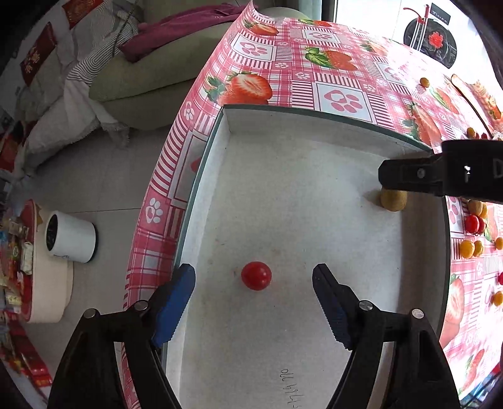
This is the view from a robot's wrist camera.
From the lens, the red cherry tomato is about 5 inches away.
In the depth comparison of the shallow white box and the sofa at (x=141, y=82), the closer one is the shallow white box.
